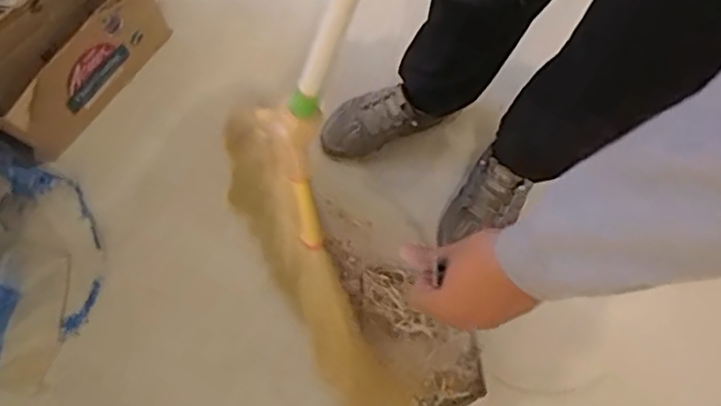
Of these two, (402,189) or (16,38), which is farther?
(402,189)

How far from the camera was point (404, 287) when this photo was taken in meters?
1.06

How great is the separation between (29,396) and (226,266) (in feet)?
1.26

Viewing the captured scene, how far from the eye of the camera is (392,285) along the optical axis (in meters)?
1.05

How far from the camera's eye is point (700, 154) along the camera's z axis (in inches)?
13.16

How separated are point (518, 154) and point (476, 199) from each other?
0.12 m

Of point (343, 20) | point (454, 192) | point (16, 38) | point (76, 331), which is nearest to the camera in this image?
point (343, 20)

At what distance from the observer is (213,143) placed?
1146mm

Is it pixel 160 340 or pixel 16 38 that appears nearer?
pixel 16 38

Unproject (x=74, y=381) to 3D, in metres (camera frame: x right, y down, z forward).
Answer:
(-0.445, 0.275, 0.956)

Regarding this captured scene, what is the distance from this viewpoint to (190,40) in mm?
1198

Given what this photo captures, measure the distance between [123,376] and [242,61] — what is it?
0.62m

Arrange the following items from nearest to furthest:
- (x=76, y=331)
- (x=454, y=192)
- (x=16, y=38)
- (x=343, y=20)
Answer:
(x=343, y=20) < (x=16, y=38) < (x=76, y=331) < (x=454, y=192)

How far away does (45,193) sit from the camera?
41.38 inches

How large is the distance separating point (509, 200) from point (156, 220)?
0.60 meters

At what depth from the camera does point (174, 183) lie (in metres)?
1.10

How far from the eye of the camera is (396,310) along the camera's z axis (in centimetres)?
102.4

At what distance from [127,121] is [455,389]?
2.418 feet

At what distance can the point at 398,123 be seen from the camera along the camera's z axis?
1.08 m

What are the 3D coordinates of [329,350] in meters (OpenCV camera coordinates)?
(-0.041, 0.181, 0.786)

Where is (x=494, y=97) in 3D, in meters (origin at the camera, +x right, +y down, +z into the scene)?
(0.248, -0.198, 1.163)

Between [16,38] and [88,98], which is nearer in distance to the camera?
[16,38]

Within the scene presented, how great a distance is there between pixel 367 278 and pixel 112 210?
0.46 metres
